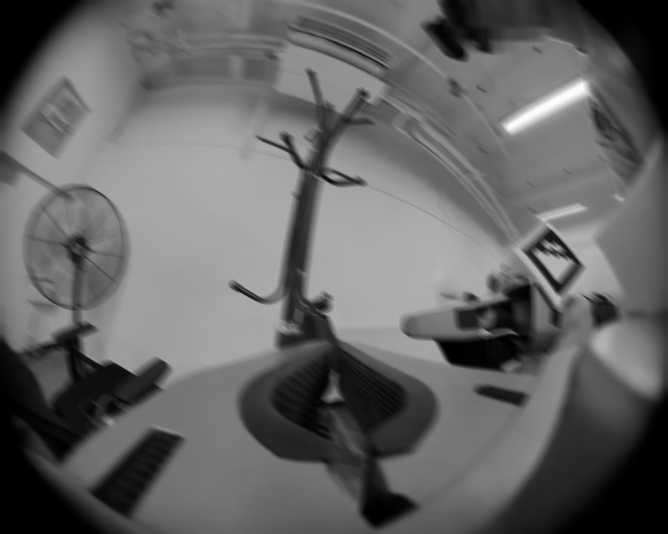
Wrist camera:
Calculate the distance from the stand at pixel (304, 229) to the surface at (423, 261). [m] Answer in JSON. {"answer_m": 2.02}
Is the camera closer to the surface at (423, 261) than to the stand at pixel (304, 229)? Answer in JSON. {"answer": false}
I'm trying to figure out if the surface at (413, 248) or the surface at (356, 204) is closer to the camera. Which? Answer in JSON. {"answer": "surface at (356, 204)"}
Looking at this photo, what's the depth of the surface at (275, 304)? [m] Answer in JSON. {"answer_m": 1.17}
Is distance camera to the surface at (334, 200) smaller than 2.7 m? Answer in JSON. {"answer": true}
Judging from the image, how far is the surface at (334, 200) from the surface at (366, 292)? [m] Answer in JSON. {"answer_m": 0.96}
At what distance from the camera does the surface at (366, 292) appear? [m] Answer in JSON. {"answer_m": 1.52}
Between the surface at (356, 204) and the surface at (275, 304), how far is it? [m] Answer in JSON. {"answer_m": 1.24}
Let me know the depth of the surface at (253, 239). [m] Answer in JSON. {"answer_m": 1.16}
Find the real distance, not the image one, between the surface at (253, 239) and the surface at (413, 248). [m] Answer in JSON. {"answer_m": 1.78}
